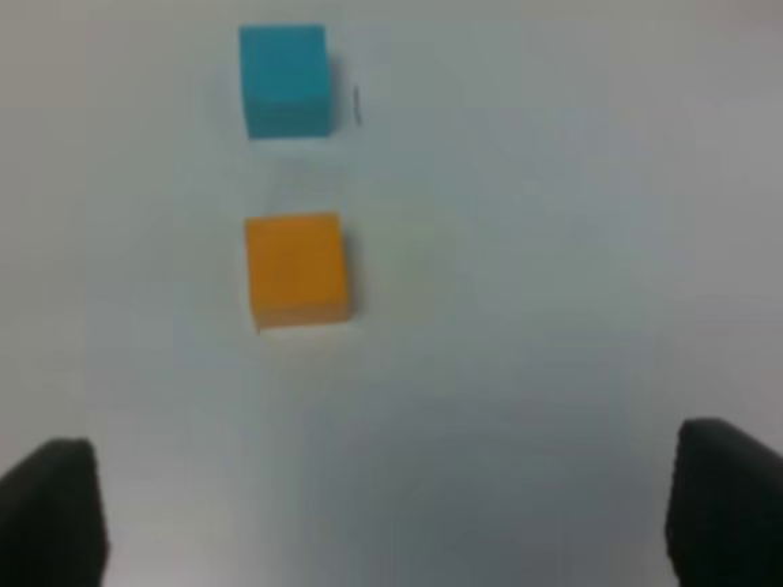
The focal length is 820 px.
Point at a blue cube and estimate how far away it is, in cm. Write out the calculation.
Position in the image: (282, 78)
Edge pixels: (283, 25), (289, 138)
Size in pixels = √((289 − 283)² + (138 − 25)²) = 113 px
True size ≈ 5.2 cm
Distance = focal length × true size / size in pixels = 820 × 5.2 / 113 = 37.7 cm
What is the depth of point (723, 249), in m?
0.395
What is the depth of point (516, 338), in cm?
37.7
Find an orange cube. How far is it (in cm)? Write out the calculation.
Position in the image: (296, 270)
Edge pixels: (293, 215), (302, 325)
Size in pixels = √((302 − 293)² + (325 − 215)²) = 110 px
True size ≈ 5.0 cm
Distance = focal length × true size / size in pixels = 820 × 5.0 / 110 = 37.3 cm
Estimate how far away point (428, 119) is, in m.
0.413
